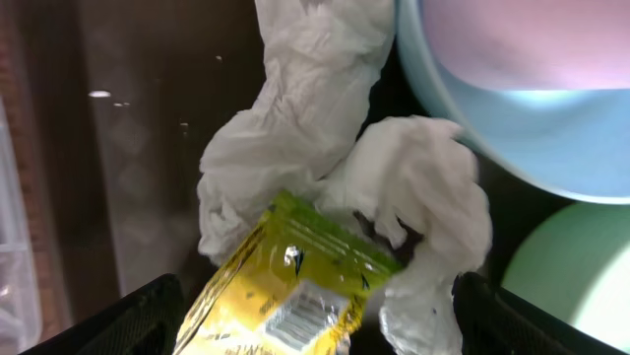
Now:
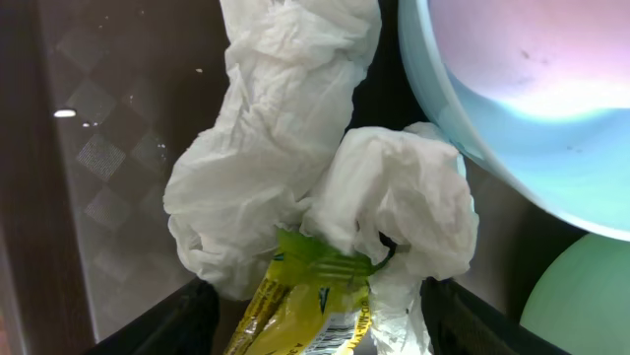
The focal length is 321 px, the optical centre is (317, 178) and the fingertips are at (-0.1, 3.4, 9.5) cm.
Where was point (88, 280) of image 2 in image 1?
[117, 239]
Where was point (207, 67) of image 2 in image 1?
[225, 55]
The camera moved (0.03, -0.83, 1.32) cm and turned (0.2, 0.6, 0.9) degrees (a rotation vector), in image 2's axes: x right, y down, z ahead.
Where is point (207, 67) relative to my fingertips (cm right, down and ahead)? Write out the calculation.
Same point in image 1: (225, 55)
Lens distortion: small
With the camera's turn undone = (225, 55) rotated by (-0.2, -0.6, -0.9) degrees = (220, 57)
Parallax in x = 220 − 207 = 13 px
Pixels from centre = 220 − 317 = -97 px
Depth = (focal length × move right − pixels from centre × move ahead) / parallax = (321 × 0.03 − (-97) × 1.32) / 13 = (9.63 − (-128.04)) / 13 = 137.67 / 13 = 10.6 cm
Right of the camera = (x − centre x) × depth / focal length = (207 − 317) × 10.6 / 321 = -3.6 cm
Down from the camera = (y − centre y) × depth / focal length = (67 − 178) × 10.6 / 321 = -3.7 cm
Offset = (right, down, depth) − fingertips = (-3.6, -3.7, 10.6) − (-0.1, 3.4, 9.5) = (-3.5, -7.1, 1.1) cm
If I closed now, would that point be between the fingertips? no
